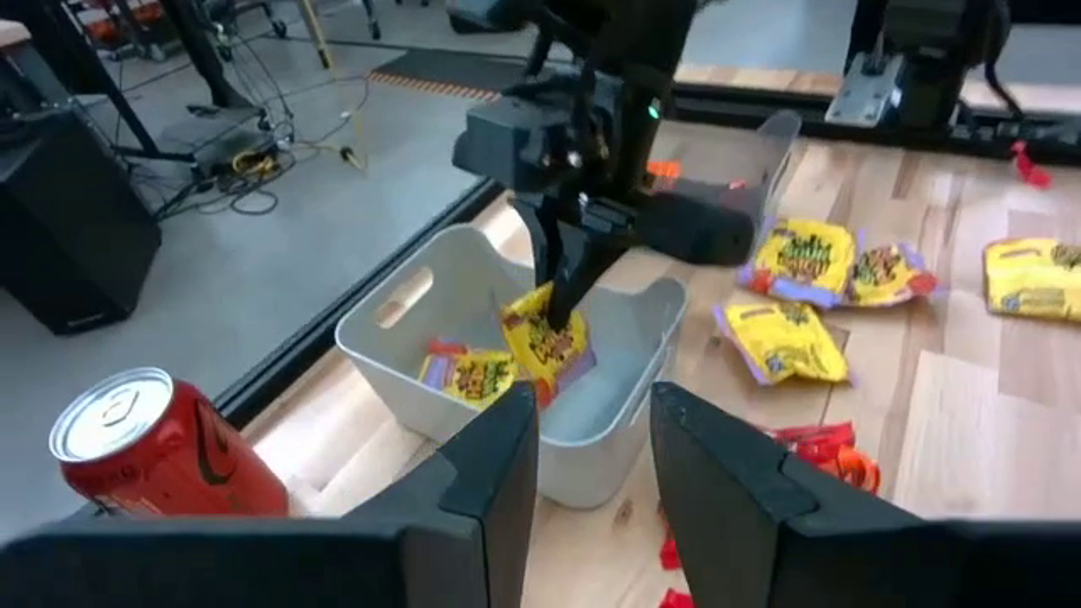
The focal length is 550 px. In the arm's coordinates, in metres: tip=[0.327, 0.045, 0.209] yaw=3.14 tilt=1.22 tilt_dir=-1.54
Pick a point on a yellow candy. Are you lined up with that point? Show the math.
Yellow candy: pixel (1031, 264)
Going straight down, the gripper lands: below the picture
Offset right in the picture ≈ 0.326 m
Offset up in the picture ≈ 0.249 m
Picture right, in the arm's axes = (cos(yaw), sin(yaw)) = (cos(3.14), sin(3.14)) = (-1.000, 0.002)
Picture up, in the arm's axes = (-sin(yaw), cos(yaw)) = (-0.002, -1.000)
Move = offset right × picture right + offset up × picture up = 0.326 × (-1.000, 0.002) + 0.249 × (-0.002, -1.000) = (-0.326, -0.248) m
Target = tip + move = (0.327, 0.045) + (-0.326, -0.248) = (0.001, -0.203) m
Distance to move = √((-0.326)² + (-0.248)²) = 0.410 m
Lined up (within 0.02 m)? 0.410 ≥ 0.02, so no
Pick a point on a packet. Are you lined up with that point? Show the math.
Packet: pixel (779, 335)
Going straight down, the gripper lands: below the picture
Offset right in the picture ≈ 0.132 m
Offset up in the picture ≈ 0.200 m
Picture right, in the arm's axes = (cos(yaw), sin(yaw)) = (cos(3.14), sin(3.14)) = (-1.000, 0.002)
Picture up, in the arm's axes = (-sin(yaw), cos(yaw)) = (-0.002, -1.000)
Move = offset right × picture right + offset up × picture up = 0.132 × (-1.000, 0.002) + 0.200 × (-0.002, -1.000) = (-0.132, -0.200) m
Target = tip + move = (0.327, 0.045) + (-0.132, -0.200) = (0.195, -0.155) m
Distance to move = √((-0.132)² + (-0.200)²) = 0.240 m
Lined up (within 0.02 m)? 0.240 ≥ 0.02, so no
